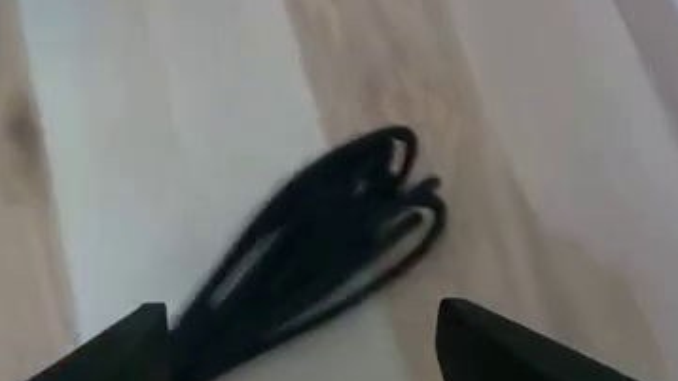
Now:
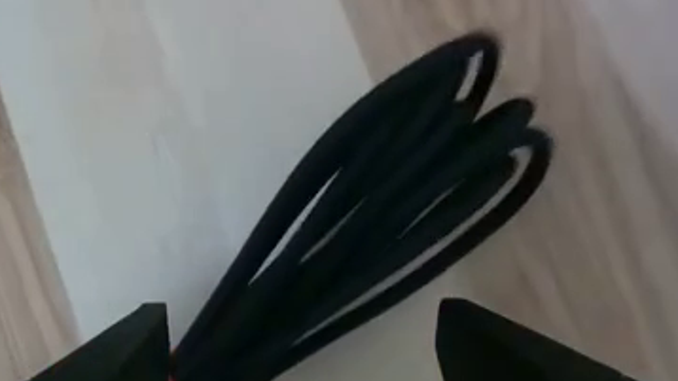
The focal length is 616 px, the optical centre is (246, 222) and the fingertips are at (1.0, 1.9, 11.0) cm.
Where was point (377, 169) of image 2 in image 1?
[323, 214]
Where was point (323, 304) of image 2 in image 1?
[274, 310]
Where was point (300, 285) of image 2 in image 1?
[263, 294]
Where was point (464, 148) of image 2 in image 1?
[382, 204]
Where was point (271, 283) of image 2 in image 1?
[240, 292]
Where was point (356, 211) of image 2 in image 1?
[307, 245]
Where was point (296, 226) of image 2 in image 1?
[259, 250]
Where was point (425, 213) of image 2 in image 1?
[358, 250]
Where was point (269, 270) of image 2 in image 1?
[239, 282]
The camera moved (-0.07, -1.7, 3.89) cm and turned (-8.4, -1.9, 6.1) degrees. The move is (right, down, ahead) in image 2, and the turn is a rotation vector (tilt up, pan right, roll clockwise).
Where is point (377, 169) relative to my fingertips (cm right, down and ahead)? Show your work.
In image 1: (323, 214)
Lens distortion: small
With the camera's turn undone = (323, 214) rotated by (8.4, 1.9, -6.1) degrees = (339, 113)
Disparity in y = 113 - 169 = -56 px
Pixels from centre = 113 - 222 = -109 px
Depth = (focal length · move down - pixels from centre · move ahead) / disparity = (616 · (-1.7) - (-109) · 3.89) / (-56) = (-1047.2 - (-424.01)) / (-56) = -623.19 / (-56) = 11.1 cm
Right of the camera = (x - centre x) · depth / focal length = (377 - 246) · 11.1 / 616 = 2.4 cm
Down from the camera = (y - centre y) · depth / focal length = (169 - 222) · 11.1 / 616 = -1.0 cm
Offset = (right, down, depth) - fingertips = (2.4, -1.0, 11.1) - (1.0, 1.9, 11.0) = (1.4, -2.9, 0.1) cm
If I closed now, would that point be between the fingertips? no
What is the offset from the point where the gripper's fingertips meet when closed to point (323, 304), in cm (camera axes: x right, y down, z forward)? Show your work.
In image 1: (274, 310)
Lens distortion: small
With the camera's turn undone = (274, 310) rotated by (8.4, 1.9, -6.1) degrees = (298, 215)
Disparity in y = 215 - 304 = -89 px
Pixels from centre = 215 - 222 = -7 px
Depth = (focal length · move down - pixels from centre · move ahead) / disparity = (616 · (-1.7) - (-7) · 3.89) / (-89) = (-1047.2 - (-27.23)) / (-89) = -1019.97 / (-89) = 11.5 cm
Right of the camera = (x - centre x) · depth / focal length = (323 - 246) · 11.5 / 616 = 1.4 cm
Down from the camera = (y - centre y) · depth / focal length = (304 - 222) · 11.5 / 616 = 1.5 cm
Offset = (right, down, depth) - fingertips = (1.4, 1.5, 11.5) - (1.0, 1.9, 11.0) = (0.4, -0.4, 0.5) cm
If I closed now, would that point be between the fingertips? maybe
